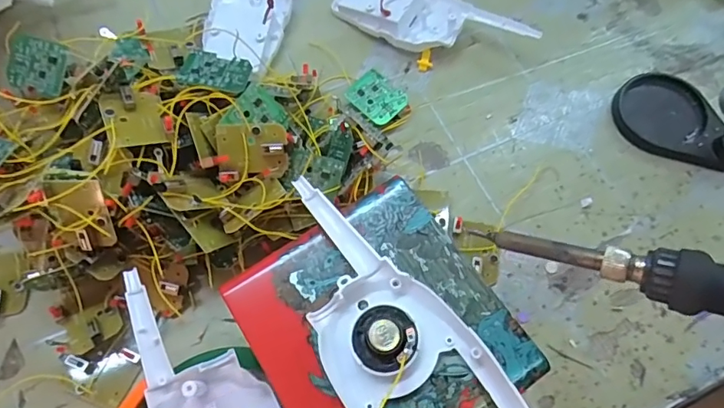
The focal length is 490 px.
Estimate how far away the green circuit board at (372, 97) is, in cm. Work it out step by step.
Edges: (356, 79), (398, 115)
Actual size ≈ 4.1 cm
Apparent size = √((398 − 356)² + (115 − 79)²) = 55 px
Distance = focal length × actual size ÷ apparent size = 490 × 4.1 ÷ 55 = 36.5 cm
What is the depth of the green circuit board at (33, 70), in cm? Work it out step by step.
Edges: (37, 37), (37, 98)
Actual size ≈ 3.8 cm
Apparent size = 98 − 37 = 61 px
Distance = focal length × actual size ÷ apparent size = 490 × 3.8 ÷ 61 = 30.5 cm
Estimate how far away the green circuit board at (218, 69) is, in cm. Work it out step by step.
Edges: (177, 69), (249, 82)
Actual size ≈ 4.7 cm
Apparent size = √((249 − 177)² + (82 − 69)²) = 73 px
Distance = focal length × actual size ÷ apparent size = 490 × 4.7 ÷ 73 = 31.5 cm
